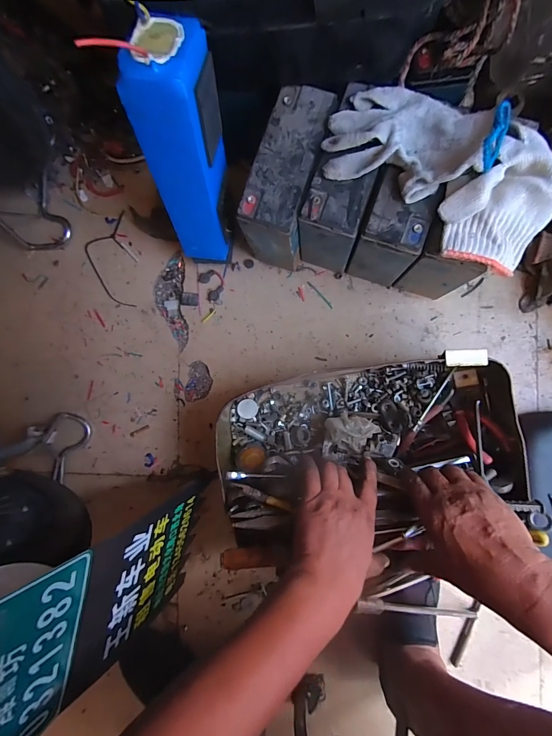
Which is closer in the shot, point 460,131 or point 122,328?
point 460,131

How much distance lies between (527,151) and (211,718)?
1.920 feet

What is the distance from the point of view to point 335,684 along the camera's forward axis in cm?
56.0

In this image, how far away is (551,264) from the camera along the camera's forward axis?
51.1 cm

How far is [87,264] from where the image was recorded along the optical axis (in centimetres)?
61.5

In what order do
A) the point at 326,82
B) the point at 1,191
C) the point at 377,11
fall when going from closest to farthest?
1. the point at 377,11
2. the point at 326,82
3. the point at 1,191

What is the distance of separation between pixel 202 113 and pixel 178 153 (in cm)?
4.7

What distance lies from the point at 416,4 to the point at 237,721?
0.639 metres

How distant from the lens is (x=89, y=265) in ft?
2.020

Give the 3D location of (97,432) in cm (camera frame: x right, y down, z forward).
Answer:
(-32.7, 11.8, 61.4)

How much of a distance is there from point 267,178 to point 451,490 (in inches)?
16.69

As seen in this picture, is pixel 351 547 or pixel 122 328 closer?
pixel 351 547

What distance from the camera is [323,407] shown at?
21.93 inches

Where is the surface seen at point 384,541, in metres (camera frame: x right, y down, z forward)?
(0.133, 0.212, 0.410)

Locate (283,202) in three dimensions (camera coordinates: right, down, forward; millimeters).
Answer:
(9, -204, 413)

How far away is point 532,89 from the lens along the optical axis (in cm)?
39.4

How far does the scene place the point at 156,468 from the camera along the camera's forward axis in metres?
0.605

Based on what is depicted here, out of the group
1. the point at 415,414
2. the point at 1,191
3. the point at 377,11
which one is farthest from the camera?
the point at 1,191

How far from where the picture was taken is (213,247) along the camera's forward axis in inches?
20.60

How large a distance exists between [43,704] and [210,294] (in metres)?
0.535

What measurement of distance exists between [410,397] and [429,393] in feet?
0.091

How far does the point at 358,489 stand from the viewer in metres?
0.408

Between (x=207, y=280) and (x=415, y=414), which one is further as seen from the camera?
(x=207, y=280)
